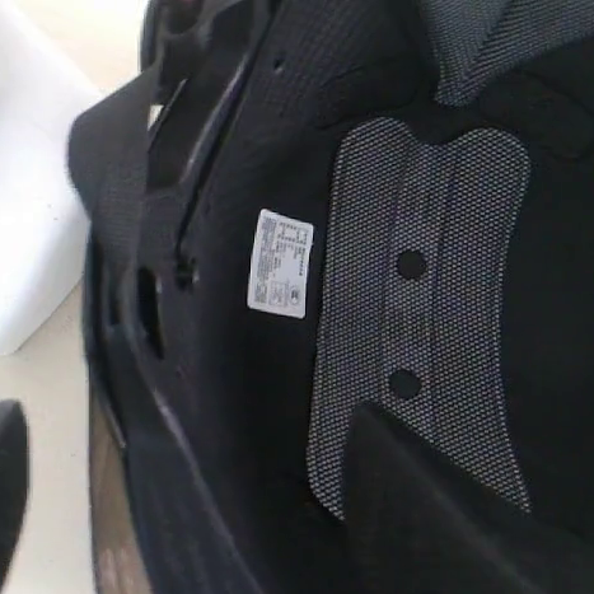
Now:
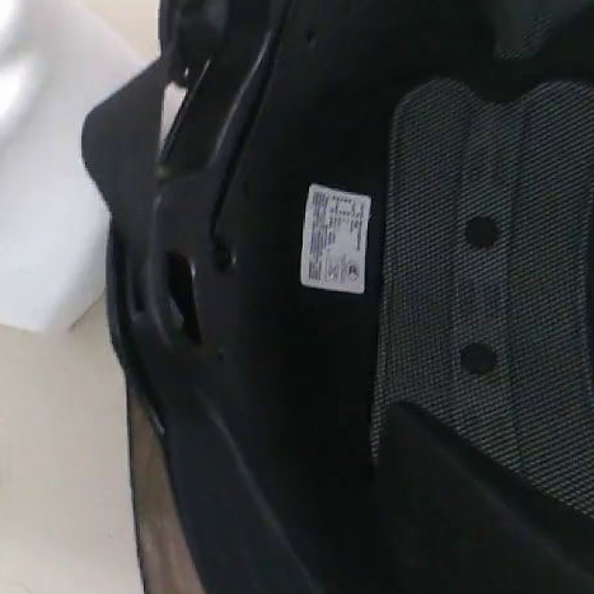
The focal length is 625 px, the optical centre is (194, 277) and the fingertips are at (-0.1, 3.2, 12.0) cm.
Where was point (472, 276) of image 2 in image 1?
[401, 305]
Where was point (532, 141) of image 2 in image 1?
[460, 183]
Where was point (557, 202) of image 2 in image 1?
[479, 241]
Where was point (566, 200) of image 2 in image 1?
[486, 239]
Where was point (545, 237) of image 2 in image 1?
[466, 272]
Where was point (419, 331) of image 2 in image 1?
[352, 356]
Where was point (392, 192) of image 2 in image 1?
[333, 222]
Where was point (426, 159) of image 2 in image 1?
[366, 193]
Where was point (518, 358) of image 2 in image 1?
[440, 384]
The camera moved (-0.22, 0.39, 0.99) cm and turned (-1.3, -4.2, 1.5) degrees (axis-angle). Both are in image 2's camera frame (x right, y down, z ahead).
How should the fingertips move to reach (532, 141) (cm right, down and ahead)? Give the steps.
In image 1: (460, 183)
Lens distortion: small, but the parallax is too slight for a reliable depth
Depth: about 23.8 cm
Right of the camera: about 12.7 cm
Down from the camera: about -5.1 cm
Offset = (right, down, depth) - fingertips = (12.7, -5.1, 23.8) - (-0.1, 3.2, 12.0) = (12.8, -8.3, 11.8) cm
Would closing now pinch that exact spot? no
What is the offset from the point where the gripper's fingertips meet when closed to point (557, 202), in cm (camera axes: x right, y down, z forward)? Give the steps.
In image 1: (479, 241)
Lens distortion: small
Without the rotation = (479, 241) rotated by (1.3, 4.2, -1.5) degrees = (536, 217)
Parallax in x = 536 - 557 = -21 px
Pixels from centre = 536 - 194 = 342 px
Depth = (focal length * move right - pixels from centre * move ahead) / parallax = (625 * (-0.22) - 342 * 0.99) / (-21) = (-137.5 - 338.58) / (-21) = -476.08 / (-21) = 22.7 cm
Right of the camera: about 13.0 cm
Down from the camera: about -2.7 cm
Offset = (right, down, depth) - fingertips = (13.0, -2.7, 22.7) - (-0.1, 3.2, 12.0) = (13.1, -5.9, 10.7) cm
Would closing now pinch that exact spot? no
